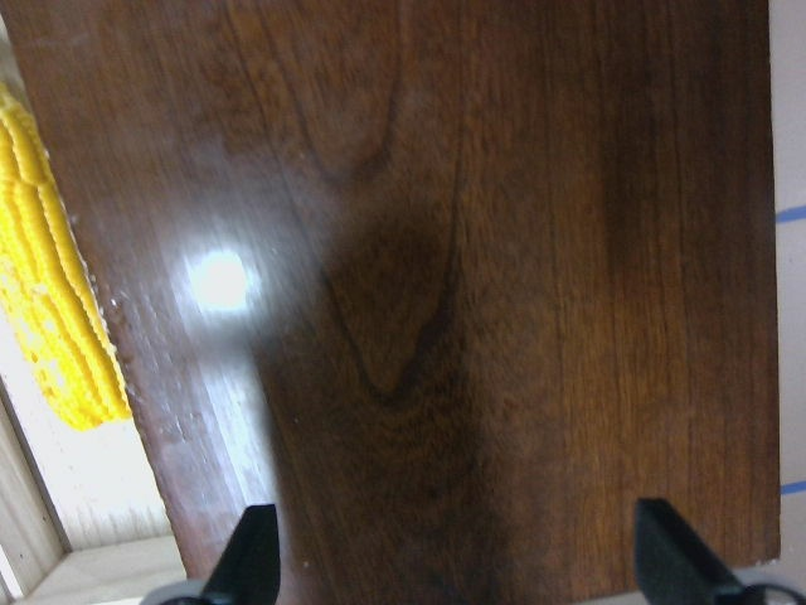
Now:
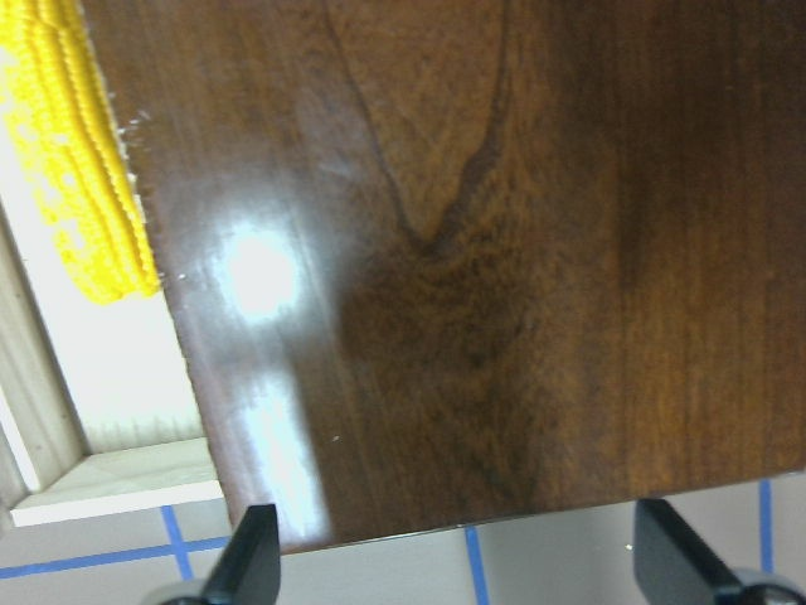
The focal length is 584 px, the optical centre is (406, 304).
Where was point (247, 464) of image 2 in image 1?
hidden
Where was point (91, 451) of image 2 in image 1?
[71, 549]
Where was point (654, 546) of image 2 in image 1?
on the gripper
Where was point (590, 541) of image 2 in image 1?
hidden
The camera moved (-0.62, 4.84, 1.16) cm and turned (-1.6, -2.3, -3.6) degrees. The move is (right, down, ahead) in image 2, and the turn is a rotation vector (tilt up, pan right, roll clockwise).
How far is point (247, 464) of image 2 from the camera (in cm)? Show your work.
Match in image 1: hidden, so can't triangulate
Estimated depth ≈ 23.8 cm
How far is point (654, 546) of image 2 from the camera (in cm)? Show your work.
Match in image 1: it moves with the camera, so can't triangulate
Estimated depth ≈ 13.4 cm
